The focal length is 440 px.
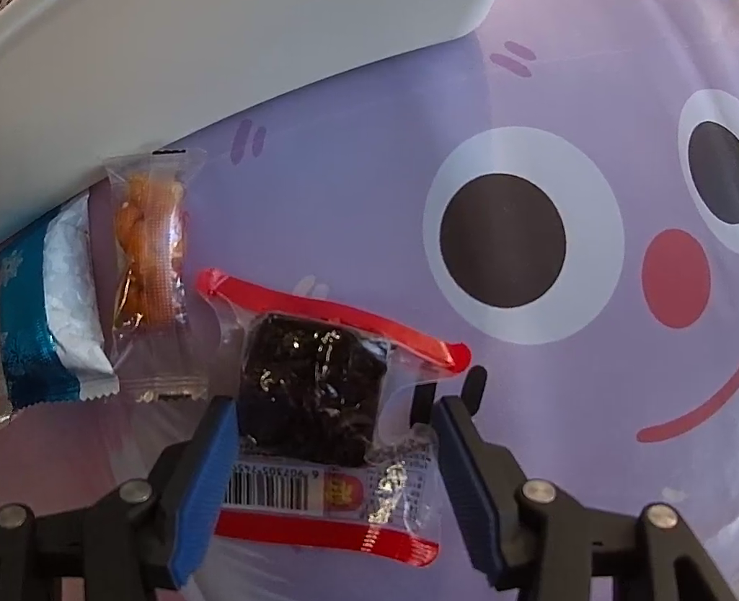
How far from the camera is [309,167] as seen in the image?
130 millimetres

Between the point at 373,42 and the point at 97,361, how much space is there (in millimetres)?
123

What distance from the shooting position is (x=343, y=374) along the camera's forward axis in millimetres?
113

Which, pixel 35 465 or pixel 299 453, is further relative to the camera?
pixel 35 465

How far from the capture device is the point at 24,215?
118mm

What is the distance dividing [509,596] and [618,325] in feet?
0.337

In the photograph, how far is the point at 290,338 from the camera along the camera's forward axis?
0.113 m

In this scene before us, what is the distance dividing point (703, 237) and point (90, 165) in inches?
8.26

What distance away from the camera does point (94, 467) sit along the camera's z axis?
5.28 inches

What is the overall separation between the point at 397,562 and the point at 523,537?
0.078m

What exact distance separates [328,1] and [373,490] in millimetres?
129

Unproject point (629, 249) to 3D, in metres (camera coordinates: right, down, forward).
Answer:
(0.086, -0.016, 0.126)

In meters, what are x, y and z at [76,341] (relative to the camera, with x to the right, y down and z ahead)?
(-0.087, 0.013, 0.110)

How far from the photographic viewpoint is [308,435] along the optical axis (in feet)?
0.370

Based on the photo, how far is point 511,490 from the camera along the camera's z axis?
7.8 centimetres

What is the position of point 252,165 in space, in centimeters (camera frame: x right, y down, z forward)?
(-3.7, -4.3, 13.1)

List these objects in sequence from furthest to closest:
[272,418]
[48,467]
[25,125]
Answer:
[48,467]
[272,418]
[25,125]

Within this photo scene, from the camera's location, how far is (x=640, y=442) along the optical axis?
12.6 cm

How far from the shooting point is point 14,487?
137 millimetres

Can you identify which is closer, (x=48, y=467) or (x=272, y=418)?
(x=272, y=418)

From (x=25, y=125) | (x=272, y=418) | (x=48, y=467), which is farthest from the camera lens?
(x=48, y=467)

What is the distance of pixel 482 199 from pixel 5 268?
15.9 centimetres
